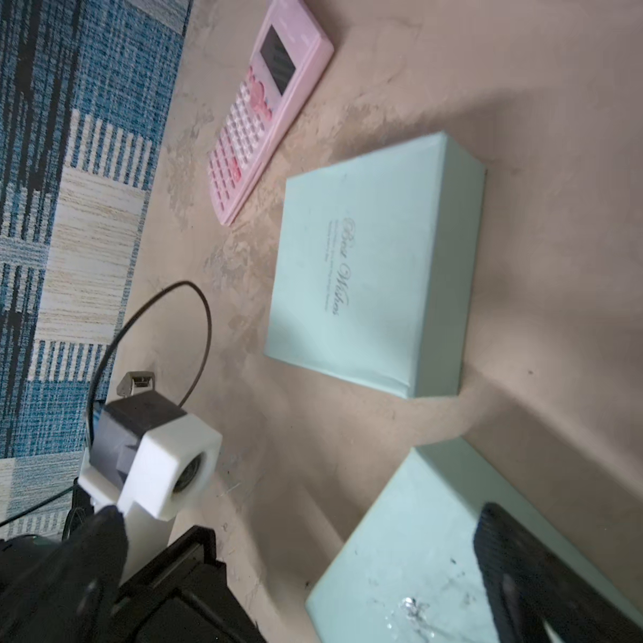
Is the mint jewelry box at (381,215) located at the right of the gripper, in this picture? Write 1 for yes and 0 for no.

1

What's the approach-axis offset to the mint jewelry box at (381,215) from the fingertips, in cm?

8.7 centimeters forward.

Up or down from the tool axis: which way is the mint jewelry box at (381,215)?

Up.

